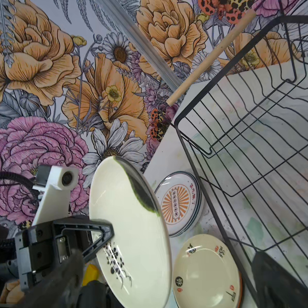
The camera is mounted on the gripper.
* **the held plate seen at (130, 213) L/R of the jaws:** Left.
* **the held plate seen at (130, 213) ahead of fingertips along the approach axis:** 0.071 m.
